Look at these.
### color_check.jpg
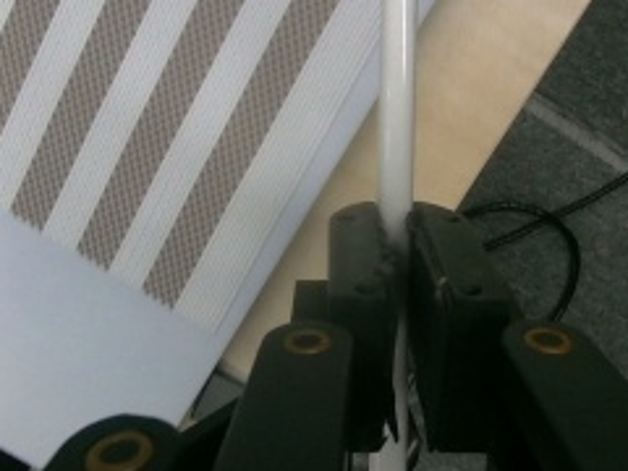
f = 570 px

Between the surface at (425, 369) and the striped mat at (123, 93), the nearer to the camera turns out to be the surface at (425, 369).
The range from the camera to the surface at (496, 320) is 2.9 inches.
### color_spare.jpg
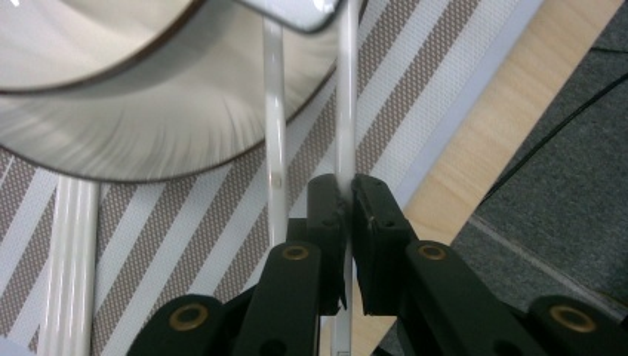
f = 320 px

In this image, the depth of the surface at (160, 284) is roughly 6.3 inches.
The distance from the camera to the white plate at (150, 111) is 5.5 inches.
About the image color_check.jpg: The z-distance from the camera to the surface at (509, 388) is 2.6 inches.
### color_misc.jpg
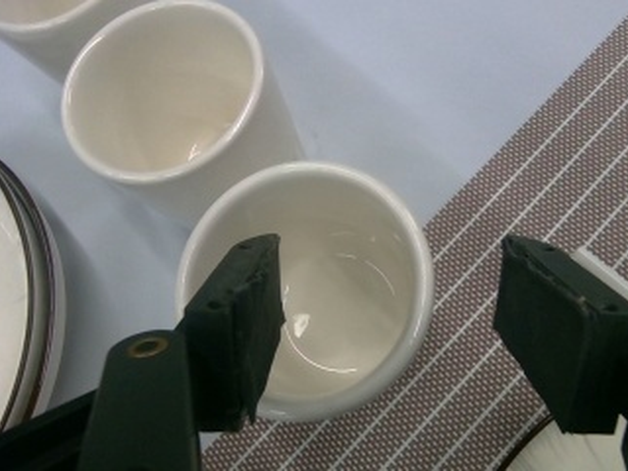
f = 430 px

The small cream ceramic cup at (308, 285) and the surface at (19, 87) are 7.4 inches apart.
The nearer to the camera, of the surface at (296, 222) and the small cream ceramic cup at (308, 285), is the surface at (296, 222).
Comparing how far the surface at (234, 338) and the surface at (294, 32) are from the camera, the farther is the surface at (294, 32).
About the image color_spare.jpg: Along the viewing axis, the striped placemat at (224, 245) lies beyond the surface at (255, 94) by 0.9 inches.
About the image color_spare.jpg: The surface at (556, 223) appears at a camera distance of 33.0 inches.
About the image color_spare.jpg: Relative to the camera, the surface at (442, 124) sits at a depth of 5.9 inches.
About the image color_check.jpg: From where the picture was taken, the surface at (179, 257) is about 6.9 inches away.
